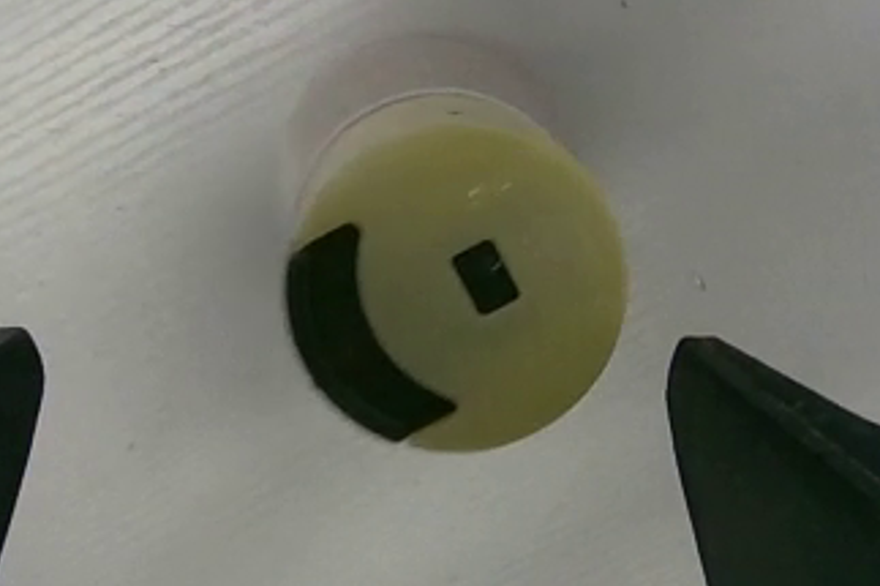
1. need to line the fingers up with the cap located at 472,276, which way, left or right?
Right.
